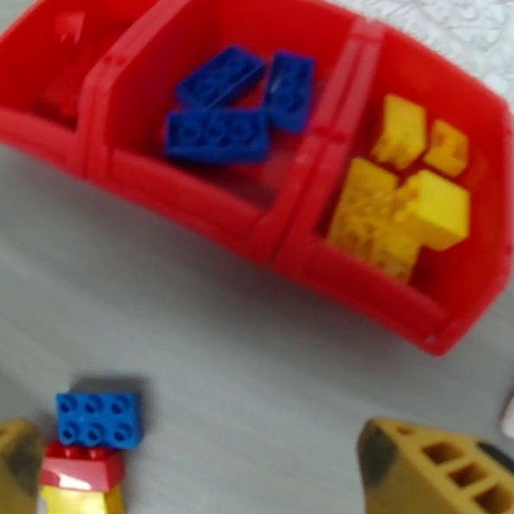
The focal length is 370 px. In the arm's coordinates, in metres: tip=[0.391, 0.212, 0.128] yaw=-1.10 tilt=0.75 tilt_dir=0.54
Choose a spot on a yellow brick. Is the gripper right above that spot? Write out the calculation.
Yellow brick: pixel (401, 143)
Spot straight below the gripper: (221, 404)
Error right in the picture ≈ 0.125 m
Error up in the picture ≈ 0.155 m
Picture right, in the arm's axes = (cos(yaw), sin(yaw)) = (cos(-1.10), sin(-1.10)) = (0.454, -0.891)
Picture up, in the arm's axes = (-sin(yaw), cos(yaw)) = (0.891, 0.454)
Move = error right · picture right + error up · picture up = 0.125 · (0.454, -0.891) + 0.155 · (0.891, 0.454) = (0.195, -0.041) m
New position = tip + move = (0.391, 0.212) + (0.195, -0.041) = (0.586, 0.171) m
Distance to move = √(0.195² + (-0.041)²) = 0.199 m
Lined up (within 0.02 m)? 0.199 ≥ 0.02, so no
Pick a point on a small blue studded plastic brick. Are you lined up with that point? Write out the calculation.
Small blue studded plastic brick: pixel (290, 79)
Spot straight below the gripper: (221, 404)
Error right in the picture ≈ 0.056 m
Error up in the picture ≈ 0.211 m
Picture right, in the arm's axes = (cos(yaw), sin(yaw)) = (cos(-1.10), sin(-1.10)) = (0.454, -0.891)
Picture up, in the arm's axes = (-sin(yaw), cos(yaw)) = (0.891, 0.454)
Move = error right · picture right + error up · picture up = 0.056 · (0.454, -0.891) + 0.211 · (0.891, 0.454) = (0.213, 0.046) m
New position = tip + move = (0.391, 0.212) + (0.213, 0.046) = (0.604, 0.258) m
Distance to move = √(0.213² + 0.046²) = 0.218 m
Lined up (within 0.02 m)? 0.218 ≥ 0.02, so no
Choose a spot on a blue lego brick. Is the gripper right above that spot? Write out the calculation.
Blue lego brick: pixel (93, 420)
Spot straight below the gripper: (221, 404)
Error right in the picture ≈ -0.073 m
Error up in the picture ≈ -0.010 m
Picture right, in the arm's axes = (cos(yaw), sin(yaw)) = (cos(-1.10), sin(-1.10)) = (0.454, -0.891)
Picture up, in the arm's axes = (-sin(yaw), cos(yaw)) = (0.891, 0.454)
Move = error right · picture right + error up · picture up = -0.073 · (0.454, -0.891) + (-0.010) · (0.891, 0.454) = (-0.042, 0.061) m
New position = tip + move = (0.391, 0.212) + (-0.042, 0.061) = (0.349, 0.273) m
Distance to move = √((-0.042)² + 0.061²) = 0.074 m
Lined up (within 0.02 m)? 0.074 ≥ 0.02, so no
